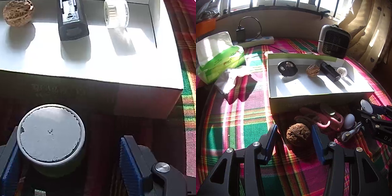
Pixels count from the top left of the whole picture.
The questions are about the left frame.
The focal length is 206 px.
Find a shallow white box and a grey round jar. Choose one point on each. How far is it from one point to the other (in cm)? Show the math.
Shallow white box: at (143, 92), depth ≈ 10.6 cm
Grey round jar: at (51, 136), depth ≈ 9.7 cm
Gap across the image ≈ 5.4 cm
Depth gap = 10.6 - 9.7 = 0.9 cm
Straight-line distance = √(gap across the image² + depth gap²) = √(5.4² + 0.9²) = 5.5 cm
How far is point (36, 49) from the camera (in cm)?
17.8
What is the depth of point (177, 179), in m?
0.066
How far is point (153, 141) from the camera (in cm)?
12.0
